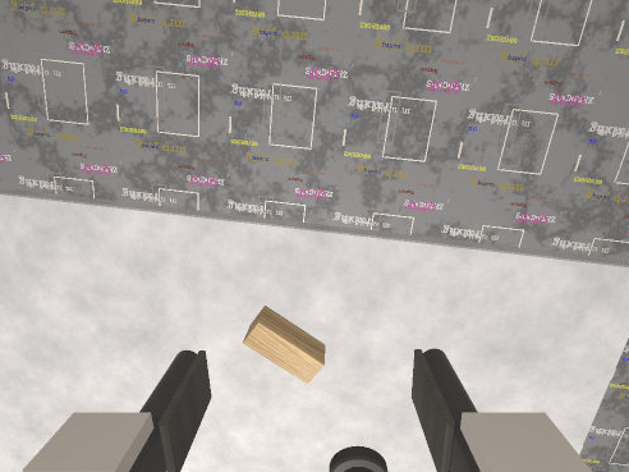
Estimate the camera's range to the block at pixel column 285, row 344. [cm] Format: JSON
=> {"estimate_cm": 42.2}
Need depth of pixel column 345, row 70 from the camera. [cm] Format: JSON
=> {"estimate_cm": 108.6}
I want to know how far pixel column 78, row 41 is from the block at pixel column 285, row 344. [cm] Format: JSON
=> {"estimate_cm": 126.6}
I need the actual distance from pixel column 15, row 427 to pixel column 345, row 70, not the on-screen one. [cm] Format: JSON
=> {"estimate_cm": 115.6}
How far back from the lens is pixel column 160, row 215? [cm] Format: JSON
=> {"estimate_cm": 42.8}
